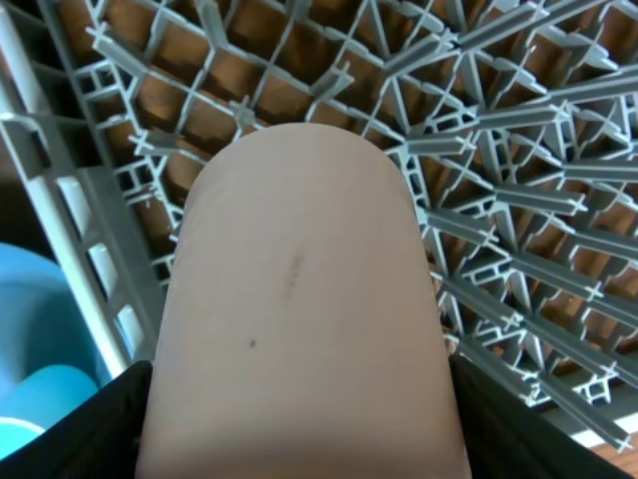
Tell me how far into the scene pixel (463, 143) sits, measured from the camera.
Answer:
29.4 cm
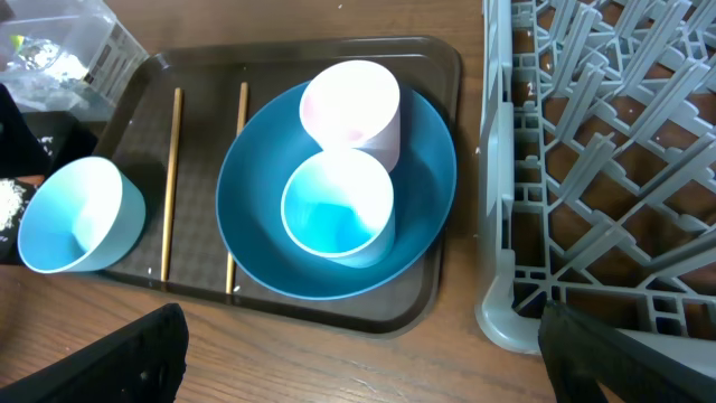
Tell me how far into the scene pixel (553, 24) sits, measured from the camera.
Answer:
32.6 cm
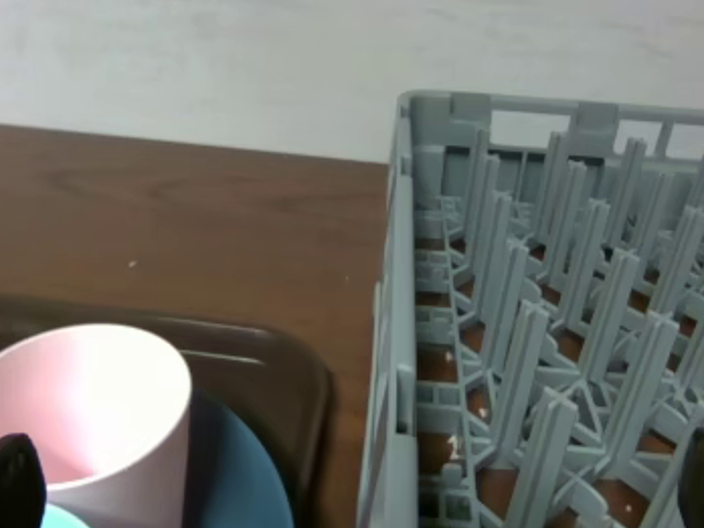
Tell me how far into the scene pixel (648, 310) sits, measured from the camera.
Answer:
41.3 cm
